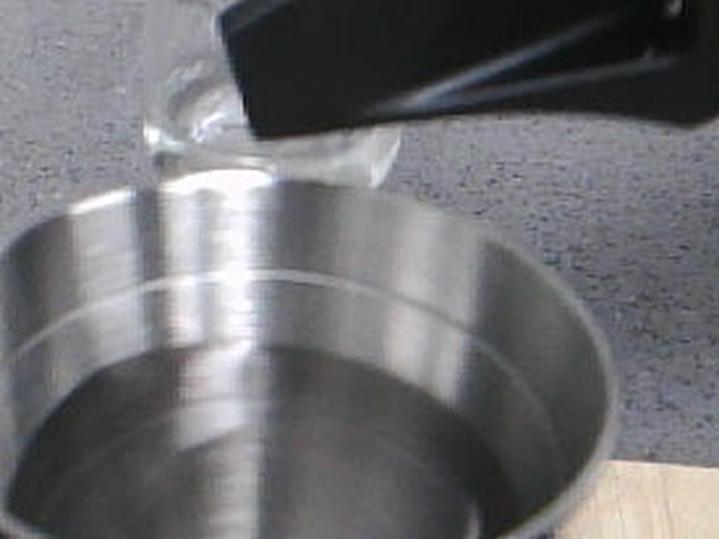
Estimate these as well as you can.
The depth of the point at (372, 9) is 0.182 metres.
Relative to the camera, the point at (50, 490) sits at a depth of 0.103 metres.
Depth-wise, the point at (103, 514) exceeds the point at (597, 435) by 0.022 metres.
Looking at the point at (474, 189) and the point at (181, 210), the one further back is the point at (474, 189).
